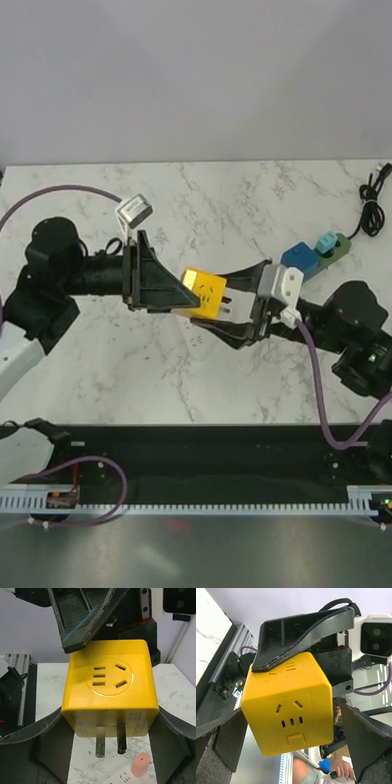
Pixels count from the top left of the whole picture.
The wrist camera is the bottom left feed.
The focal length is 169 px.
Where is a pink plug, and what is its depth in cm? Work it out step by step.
Pixel: (140, 764)
Endpoints: (135, 776), (145, 752)
Size in pixels = √((145 - 135)² + (776 - 752)²) = 26 px
Actual size ≈ 6.0 cm
Depth = focal length · actual size / size in pixels = 169 · 6.0 / 26 = 39.0 cm
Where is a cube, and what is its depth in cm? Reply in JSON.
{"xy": [110, 685], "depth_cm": 10.6}
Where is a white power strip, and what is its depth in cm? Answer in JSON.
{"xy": [121, 776], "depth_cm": 39.6}
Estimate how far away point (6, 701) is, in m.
0.409
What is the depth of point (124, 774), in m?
0.401
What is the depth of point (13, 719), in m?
0.471
